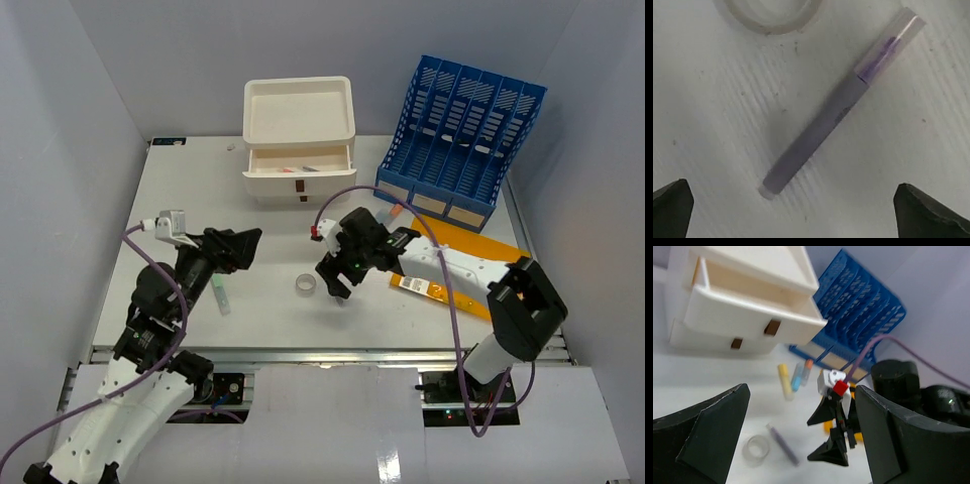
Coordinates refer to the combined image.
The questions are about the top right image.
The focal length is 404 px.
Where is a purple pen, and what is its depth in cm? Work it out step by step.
Location: (835, 115)
Edges: (764, 195), (914, 13)
Span in pixels = sqrt((914 - 764)^2 + (195 - 13)^2) = 236 px
True span ≈ 12.1 cm
Depth = focal length * true span / span in pixels = 404 * 12.1 / 236 = 20.7 cm
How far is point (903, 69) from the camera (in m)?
0.195
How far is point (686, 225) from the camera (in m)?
0.143
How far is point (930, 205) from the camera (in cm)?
11.8
